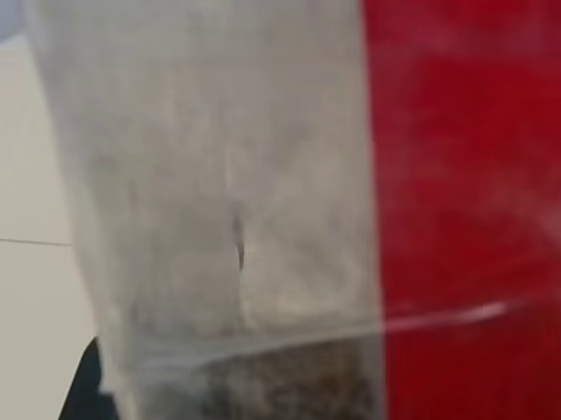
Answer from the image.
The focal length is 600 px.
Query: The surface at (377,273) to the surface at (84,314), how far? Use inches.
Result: Best guess: 5.6 inches.
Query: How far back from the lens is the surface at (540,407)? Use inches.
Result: Estimated at 2.8 inches.
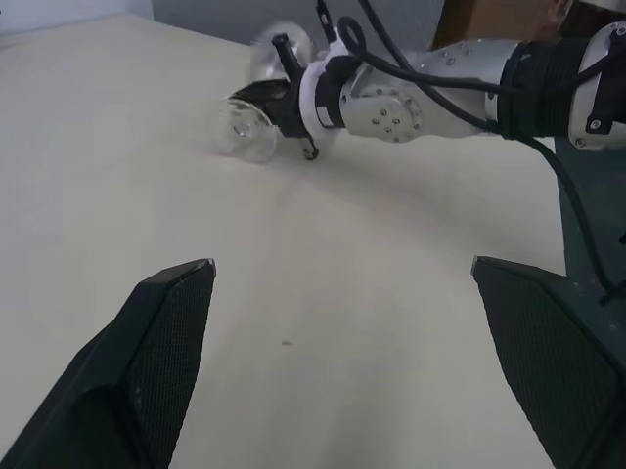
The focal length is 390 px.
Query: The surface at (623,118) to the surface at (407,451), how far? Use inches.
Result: Best guess: 8.4 inches.
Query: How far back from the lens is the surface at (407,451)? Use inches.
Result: Estimated at 7.3 inches.
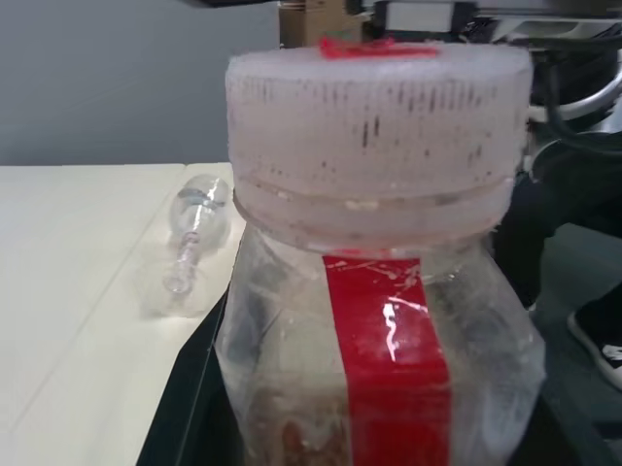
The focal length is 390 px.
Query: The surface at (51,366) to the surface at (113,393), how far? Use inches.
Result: Best guess: 2.7 inches.
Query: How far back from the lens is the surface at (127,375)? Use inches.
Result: Estimated at 12.3 inches.
